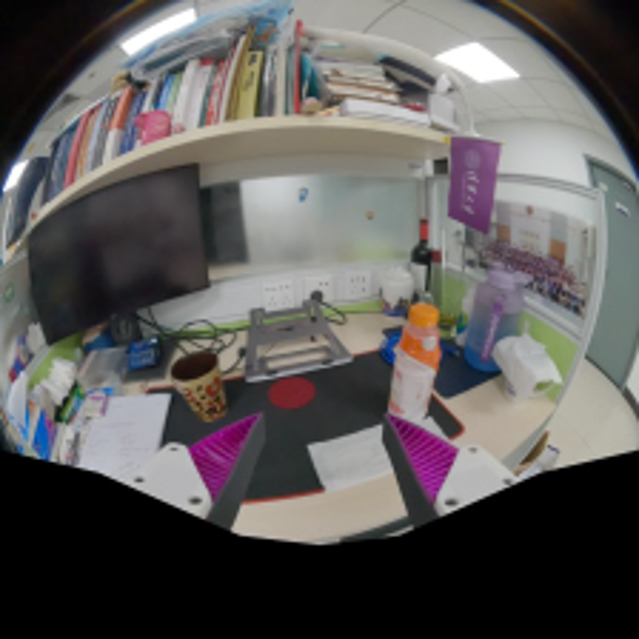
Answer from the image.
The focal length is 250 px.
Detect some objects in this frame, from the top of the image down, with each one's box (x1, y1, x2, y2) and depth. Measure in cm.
purple pennant flag: [448, 137, 502, 234]; 37.1 cm
dark wine bottle: [411, 217, 434, 300]; 66.8 cm
orange bottle: [399, 302, 442, 371]; 29.2 cm
patterned paper cup: [171, 351, 228, 422]; 41.3 cm
black desk mat: [163, 354, 462, 499]; 43.6 cm
red round coaster: [268, 377, 317, 408]; 45.6 cm
white paper sheet: [308, 425, 394, 491]; 31.5 cm

